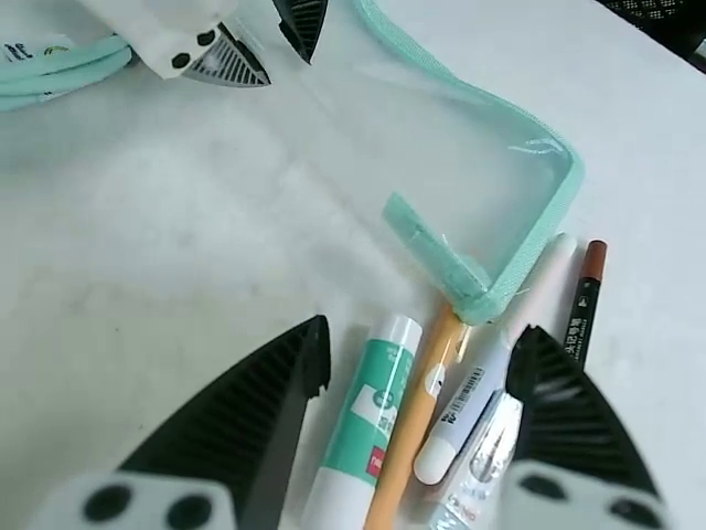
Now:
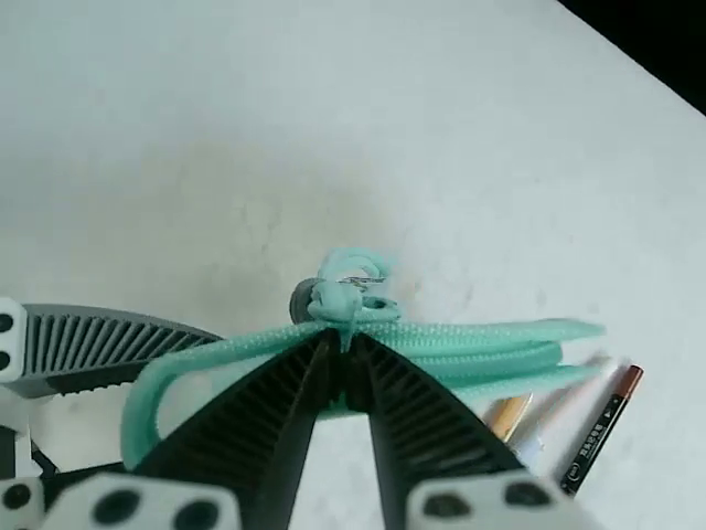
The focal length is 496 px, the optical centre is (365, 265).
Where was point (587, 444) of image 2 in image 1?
[568, 347]
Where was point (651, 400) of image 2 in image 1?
[624, 284]
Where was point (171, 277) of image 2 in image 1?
out of view
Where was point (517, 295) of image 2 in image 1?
[434, 168]
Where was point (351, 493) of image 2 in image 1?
hidden
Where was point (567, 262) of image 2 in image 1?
[485, 130]
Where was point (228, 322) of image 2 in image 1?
out of view
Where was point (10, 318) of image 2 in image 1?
moved
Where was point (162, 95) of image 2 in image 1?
out of view
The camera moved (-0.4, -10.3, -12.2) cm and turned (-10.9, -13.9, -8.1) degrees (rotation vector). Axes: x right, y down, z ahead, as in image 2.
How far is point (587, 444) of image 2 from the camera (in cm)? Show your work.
Same point in image 1: (568, 347)
Lens distortion: small
Corrected for the turn = (568, 347) rotated by (10.9, 13.9, 8.1) degrees = (712, 297)
Parallax in y = 297 − 444 = -147 px
Pixels from centre = 297 − 265 = 32 px
Depth = (focal length × move down − pixels from centre × move ahead) ÷ parallax = (496 × (-10.3) − 32 × (-12.2)) ÷ (-147) = (-5108.8 − (-390.4)) ÷ (-147) = -4718.4 ÷ (-147) = 32.1 cm
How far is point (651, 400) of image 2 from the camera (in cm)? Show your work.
Same point in image 1: (624, 284)
Lens distortion: small
Corrected for the turn = (624, 284) rotated by (10.9, 13.9, 8.1) degrees = (805, 237)
Parallax in y = 237 − 400 = -163 px
Pixels from centre = 237 − 265 = -28 px
Depth = (focal length × move down − pixels from centre × move ahead) ÷ parallax = (496 × (-10.3) − (-28) × (-12.2)) ÷ (-163) = (-5108.8 − 341.6) ÷ (-163) = -5450.4 ÷ (-163) = 33.4 cm
